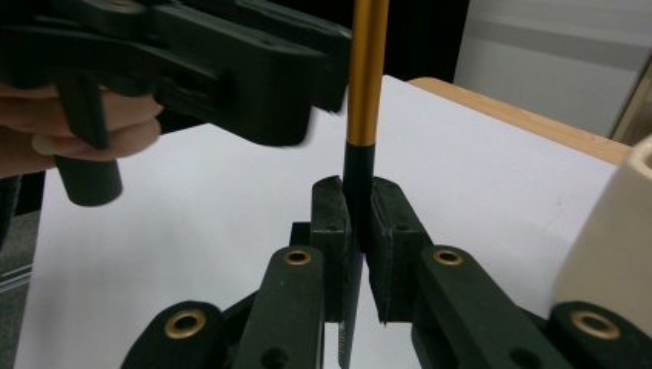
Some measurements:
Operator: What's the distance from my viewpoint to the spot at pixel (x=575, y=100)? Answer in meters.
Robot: 1.239
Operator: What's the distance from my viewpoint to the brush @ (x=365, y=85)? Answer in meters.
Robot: 0.079
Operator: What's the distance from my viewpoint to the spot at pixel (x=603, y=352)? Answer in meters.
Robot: 0.048
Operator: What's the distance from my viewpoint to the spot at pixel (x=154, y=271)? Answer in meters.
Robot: 0.249
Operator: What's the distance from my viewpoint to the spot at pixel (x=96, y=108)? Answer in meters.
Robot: 0.095
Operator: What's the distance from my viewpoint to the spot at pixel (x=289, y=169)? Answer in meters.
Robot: 0.354
